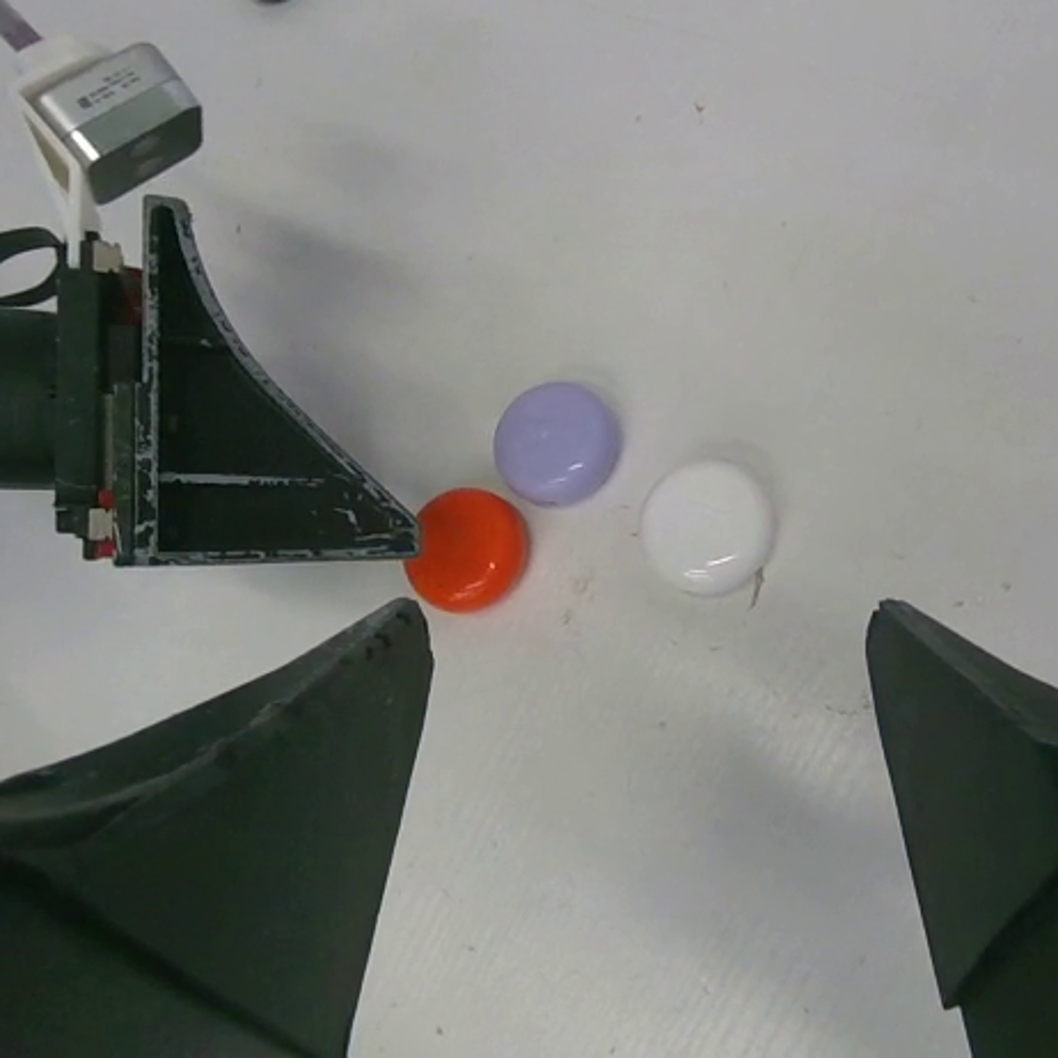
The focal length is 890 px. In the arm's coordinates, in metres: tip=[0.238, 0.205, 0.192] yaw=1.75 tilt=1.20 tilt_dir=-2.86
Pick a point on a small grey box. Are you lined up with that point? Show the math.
Small grey box: pixel (111, 108)
Spot straight below the gripper: (782, 714)
Offset right in the image ≈ -0.171 m
Offset up in the image ≈ 0.162 m
Image right, in the arm's axes = (cos(yaw), sin(yaw)) = (cos(1.75), sin(1.75)) = (-0.178, 0.984)
Image up, in the arm's axes = (-sin(yaw), cos(yaw)) = (-0.984, -0.178)
Move = offset right × image right + offset up × image up = -0.171 × (-0.178, 0.984) + 0.162 × (-0.984, -0.178) = (-0.129, -0.197) m
Target = tip + move = (0.238, 0.205) + (-0.129, -0.197) = (0.109, 0.008) m
Length of the move = √((-0.129)² + (-0.197)²) = 0.235 m
Lined up (within 0.02 m)? 0.235 ≥ 0.02, so no
